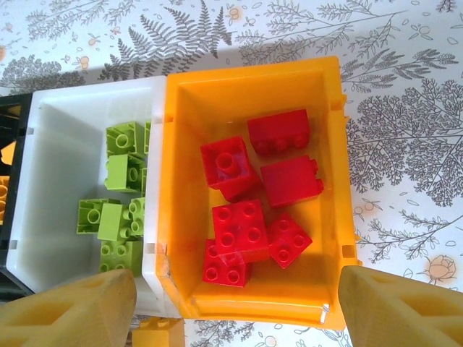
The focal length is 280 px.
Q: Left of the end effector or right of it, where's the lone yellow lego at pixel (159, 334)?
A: Left.
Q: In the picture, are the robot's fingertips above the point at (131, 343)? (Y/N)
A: Y.
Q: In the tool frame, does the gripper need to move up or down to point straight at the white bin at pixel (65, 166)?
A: Down.
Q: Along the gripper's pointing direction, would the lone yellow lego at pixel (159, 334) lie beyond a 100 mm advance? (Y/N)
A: N.
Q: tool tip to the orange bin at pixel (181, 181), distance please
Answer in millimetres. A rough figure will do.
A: 115 mm.
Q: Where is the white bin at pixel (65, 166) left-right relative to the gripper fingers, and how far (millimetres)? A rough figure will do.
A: 149 mm to the left.
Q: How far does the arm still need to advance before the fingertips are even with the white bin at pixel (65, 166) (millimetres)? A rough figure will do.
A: 159 mm.
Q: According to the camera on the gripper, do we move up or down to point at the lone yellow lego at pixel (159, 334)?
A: Down.
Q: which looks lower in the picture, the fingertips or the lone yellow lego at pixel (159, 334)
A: The lone yellow lego at pixel (159, 334).
